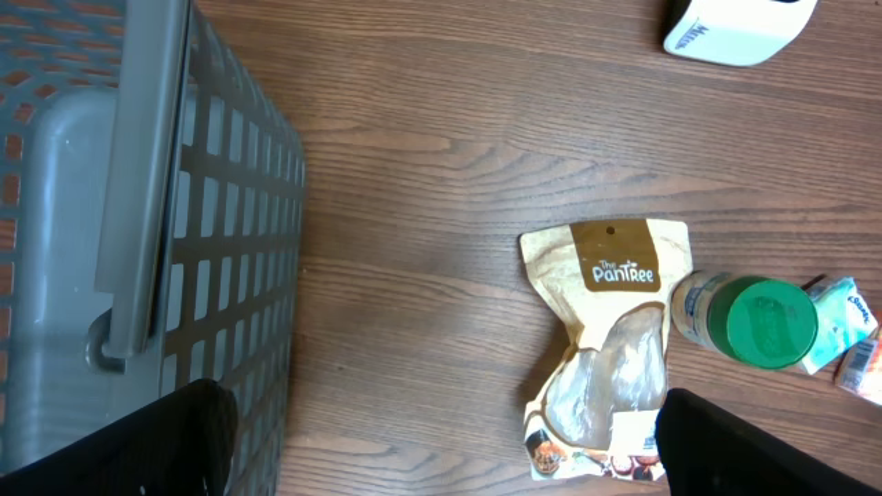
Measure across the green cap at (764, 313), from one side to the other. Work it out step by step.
Real size ~ 6.3 cm
Opposite edges: (752, 364), (773, 280)
Size in the image = sqrt((773 - 752)**2 + (364 - 280)**2) = 87 px
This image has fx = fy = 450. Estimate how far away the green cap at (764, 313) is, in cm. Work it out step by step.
Distance from the camera = focal length * real size / size in the image = 450 * 6.3 / 87 = 32.6 cm
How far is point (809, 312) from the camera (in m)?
0.319
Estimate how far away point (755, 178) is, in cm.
40.2
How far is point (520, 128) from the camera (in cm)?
40.4
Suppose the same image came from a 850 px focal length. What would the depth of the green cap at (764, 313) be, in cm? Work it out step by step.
Distance from the camera = focal length * real size / size in the image = 850 * 6.3 / 87 = 61.6 cm
